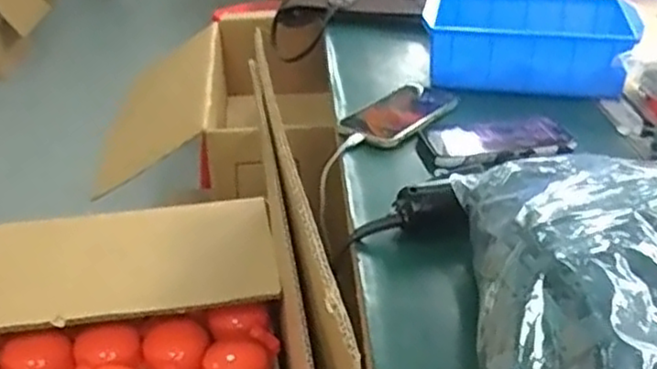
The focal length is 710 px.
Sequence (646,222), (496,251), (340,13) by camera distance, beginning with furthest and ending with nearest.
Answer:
(340,13), (496,251), (646,222)

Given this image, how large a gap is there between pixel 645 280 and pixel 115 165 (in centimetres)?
86.4

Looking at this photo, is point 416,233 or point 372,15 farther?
point 372,15

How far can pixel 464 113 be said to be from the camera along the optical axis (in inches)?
30.85

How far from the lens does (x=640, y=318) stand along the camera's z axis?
0.353 metres

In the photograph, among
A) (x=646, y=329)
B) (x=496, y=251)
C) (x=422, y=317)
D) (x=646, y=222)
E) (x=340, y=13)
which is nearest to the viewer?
(x=646, y=329)

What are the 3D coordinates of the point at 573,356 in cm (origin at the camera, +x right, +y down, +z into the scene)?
(13.2, 9.3, 37.6)

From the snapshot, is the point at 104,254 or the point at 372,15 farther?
the point at 372,15

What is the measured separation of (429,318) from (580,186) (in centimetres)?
14.3

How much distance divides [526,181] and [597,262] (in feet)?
0.482

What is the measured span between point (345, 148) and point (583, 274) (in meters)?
0.381

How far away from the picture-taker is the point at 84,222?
0.757 meters

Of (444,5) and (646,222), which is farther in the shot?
(444,5)

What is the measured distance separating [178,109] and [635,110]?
0.657 meters

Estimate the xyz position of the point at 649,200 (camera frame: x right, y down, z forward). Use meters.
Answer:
(0.195, 0.010, 0.426)

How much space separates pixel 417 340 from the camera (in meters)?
0.491

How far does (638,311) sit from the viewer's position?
0.355 metres

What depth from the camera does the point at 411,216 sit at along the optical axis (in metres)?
0.586

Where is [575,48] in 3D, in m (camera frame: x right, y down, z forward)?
(0.282, -0.154, 0.806)

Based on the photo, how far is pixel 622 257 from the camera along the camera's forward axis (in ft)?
1.250

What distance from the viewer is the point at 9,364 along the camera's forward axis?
2.093ft

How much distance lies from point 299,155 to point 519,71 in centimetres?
31.4

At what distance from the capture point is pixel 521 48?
0.811m
